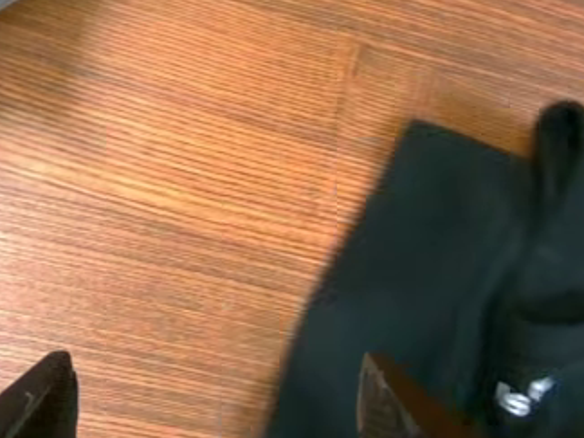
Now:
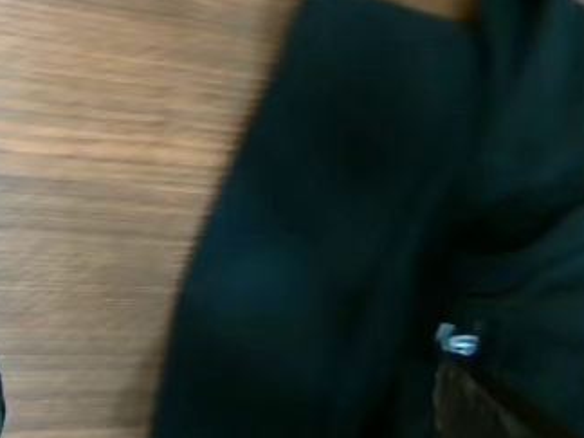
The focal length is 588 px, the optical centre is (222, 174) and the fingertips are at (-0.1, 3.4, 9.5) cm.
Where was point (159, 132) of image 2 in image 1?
[305, 219]
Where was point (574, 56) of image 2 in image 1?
out of view
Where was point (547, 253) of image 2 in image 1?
out of view
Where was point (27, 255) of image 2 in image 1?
[205, 293]
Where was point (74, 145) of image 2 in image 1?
[248, 220]
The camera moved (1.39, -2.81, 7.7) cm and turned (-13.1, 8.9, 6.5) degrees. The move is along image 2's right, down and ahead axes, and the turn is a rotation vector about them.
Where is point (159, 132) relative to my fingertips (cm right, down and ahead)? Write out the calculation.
In image 1: (305, 219)
Lens distortion: small
Corrected for the turn = (305, 219) rotated by (13.1, -8.9, -6.5) degrees = (210, 79)
Disparity in y = 79 − 132 = -53 px
Pixels from centre = 79 − 174 = -95 px
Depth = (focal length × move down − pixels from centre × move ahead) / disparity = (588 × (-2.81) − (-95) × 7.7) / (-53) = (-1652.28 − (-731.5)) / (-53) = -920.78 / (-53) = 17.4 cm
Right of the camera = (x − centre x) × depth / focal length = (159 − 222) × 17.4 / 588 = -1.9 cm
Down from the camera = (y − centre y) × depth / focal length = (132 − 174) × 17.4 / 588 = -1.2 cm
From the fingertips = (right, down, depth) − fingertips = (-1.9, -1.2, 17.4) − (-0.1, 3.4, 9.5) = (-1.8, -4.6, 7.9) cm
Between the fingers? no
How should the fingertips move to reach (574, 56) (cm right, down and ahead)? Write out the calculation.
In image 1: out of view, so can't triangulate
Depth ≈ 21.1 cm
Right of the camera ≈ 12.8 cm
Down from the camera ≈ -4.3 cm
From the fingertips = (right, down, depth) − fingertips = (12.8, -4.3, 21.1) − (-0.1, 3.4, 9.5) = (12.9, -7.7, 11.6) cm
Between the fingers? no
